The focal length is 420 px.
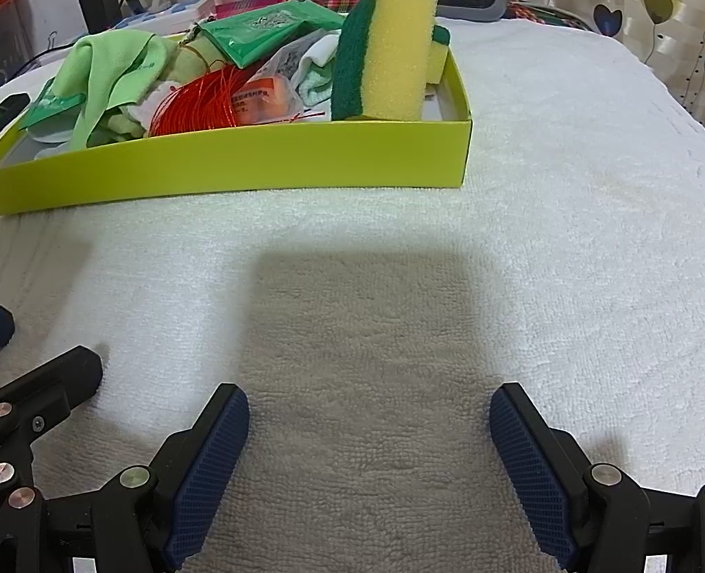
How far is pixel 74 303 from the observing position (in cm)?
15.1

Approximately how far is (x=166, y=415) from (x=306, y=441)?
4.6 cm

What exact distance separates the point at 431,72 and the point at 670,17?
52.5 cm

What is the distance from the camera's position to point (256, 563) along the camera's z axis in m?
0.093

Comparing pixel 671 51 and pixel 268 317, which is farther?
pixel 671 51

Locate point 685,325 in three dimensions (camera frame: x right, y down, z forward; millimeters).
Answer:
(129, 16, 126)

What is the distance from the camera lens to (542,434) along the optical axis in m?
0.084

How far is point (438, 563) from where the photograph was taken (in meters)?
0.091

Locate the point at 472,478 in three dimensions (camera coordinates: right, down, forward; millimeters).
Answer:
(33, 53, 104)

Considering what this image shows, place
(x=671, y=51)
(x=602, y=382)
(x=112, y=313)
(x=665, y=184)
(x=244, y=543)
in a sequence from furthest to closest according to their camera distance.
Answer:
(x=671, y=51), (x=665, y=184), (x=112, y=313), (x=602, y=382), (x=244, y=543)

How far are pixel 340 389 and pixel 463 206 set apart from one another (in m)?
0.093

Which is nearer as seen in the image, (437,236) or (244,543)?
(244,543)

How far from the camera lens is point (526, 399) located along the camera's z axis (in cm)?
9.8

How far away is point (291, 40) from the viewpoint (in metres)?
0.194

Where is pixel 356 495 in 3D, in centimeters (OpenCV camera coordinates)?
(0.1, 5.6, 10.4)

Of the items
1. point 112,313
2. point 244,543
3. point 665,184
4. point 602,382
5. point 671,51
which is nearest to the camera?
point 244,543

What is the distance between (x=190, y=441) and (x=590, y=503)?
0.085 metres

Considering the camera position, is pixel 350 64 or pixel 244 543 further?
pixel 350 64

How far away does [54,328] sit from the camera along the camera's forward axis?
144 mm

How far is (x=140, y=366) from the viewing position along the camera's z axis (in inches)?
5.21

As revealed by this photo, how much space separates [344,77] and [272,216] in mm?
65

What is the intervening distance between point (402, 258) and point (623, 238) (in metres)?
0.099

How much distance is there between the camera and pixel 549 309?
0.446 feet
